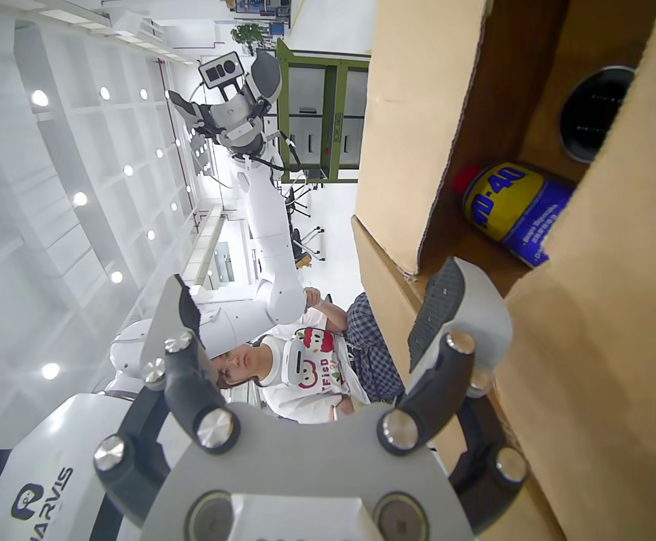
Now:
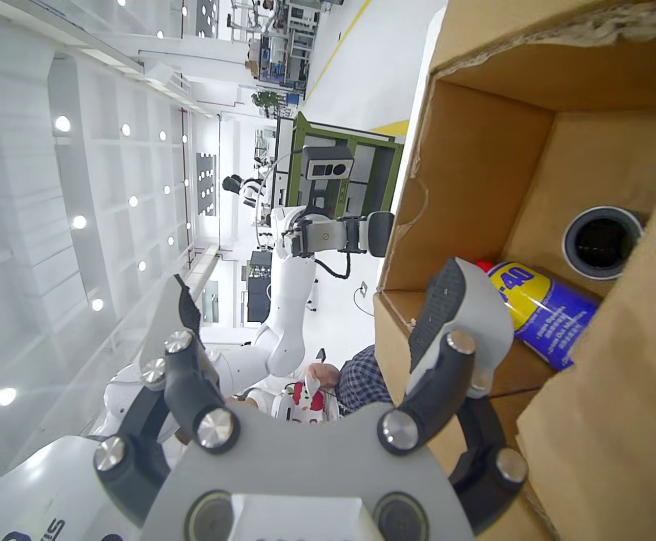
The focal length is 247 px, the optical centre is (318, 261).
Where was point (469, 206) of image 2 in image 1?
hidden
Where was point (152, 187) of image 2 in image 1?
[144, 152]
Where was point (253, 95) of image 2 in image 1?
[232, 31]
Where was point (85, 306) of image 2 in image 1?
[105, 279]
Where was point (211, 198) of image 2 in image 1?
[206, 156]
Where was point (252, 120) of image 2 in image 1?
hidden
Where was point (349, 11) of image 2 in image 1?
out of view
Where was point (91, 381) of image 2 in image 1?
hidden
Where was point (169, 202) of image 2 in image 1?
[164, 166]
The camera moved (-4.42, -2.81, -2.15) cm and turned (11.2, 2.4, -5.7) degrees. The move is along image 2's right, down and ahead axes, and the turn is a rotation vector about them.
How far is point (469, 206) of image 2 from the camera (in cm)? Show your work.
In image 1: hidden, so can't triangulate
Estimated depth: about 25.7 cm
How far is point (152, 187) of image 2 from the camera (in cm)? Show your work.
In image 1: (144, 152)
Lens distortion: small
Without the rotation = (144, 152) rotated by (-11.2, -2.4, 5.7) degrees = (150, 187)
Parallax in x = 150 - 152 = -2 px, too small to triangulate
Estimated depth: about 528.5 cm
